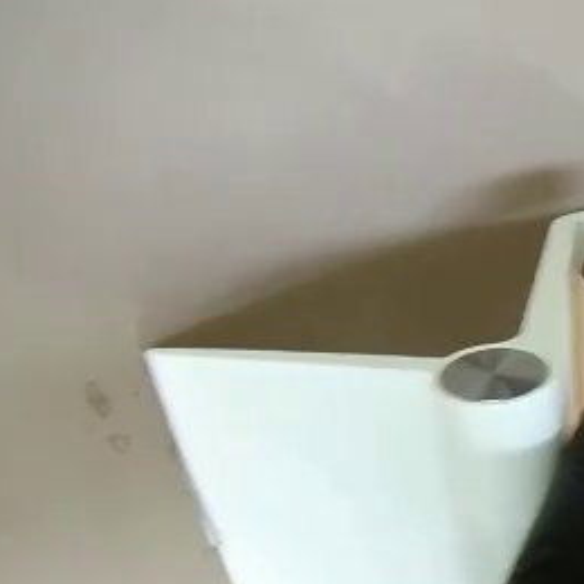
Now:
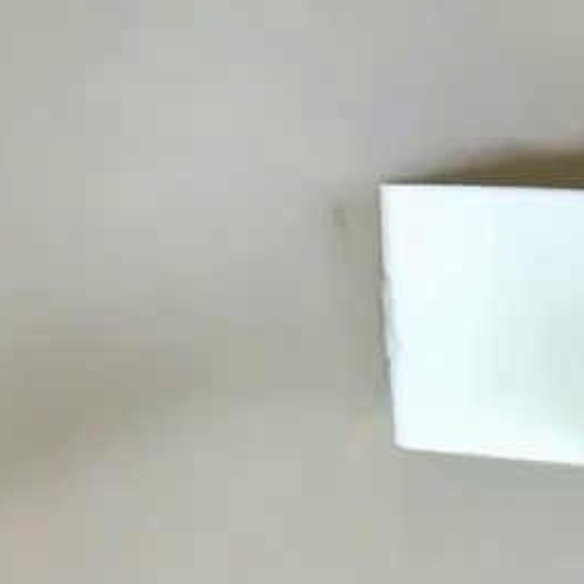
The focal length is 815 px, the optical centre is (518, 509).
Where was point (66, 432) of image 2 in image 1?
out of view
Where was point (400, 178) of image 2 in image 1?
[170, 336]
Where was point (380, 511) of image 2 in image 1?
out of view
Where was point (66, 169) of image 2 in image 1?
out of view
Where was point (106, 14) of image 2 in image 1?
out of view
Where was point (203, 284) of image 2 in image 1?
out of view
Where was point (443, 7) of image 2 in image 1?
[187, 83]
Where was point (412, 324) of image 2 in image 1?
[225, 510]
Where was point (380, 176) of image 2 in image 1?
[145, 335]
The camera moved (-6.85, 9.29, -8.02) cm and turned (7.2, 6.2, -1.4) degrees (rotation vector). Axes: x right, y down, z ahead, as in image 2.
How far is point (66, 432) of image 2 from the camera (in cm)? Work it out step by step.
Match in image 1: out of view, so can't triangulate
Depth ≈ 24.2 cm
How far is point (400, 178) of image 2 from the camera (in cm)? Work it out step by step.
Match in image 1: (170, 336)
Lens distortion: too large to triangulate
Depth ≈ 27.1 cm
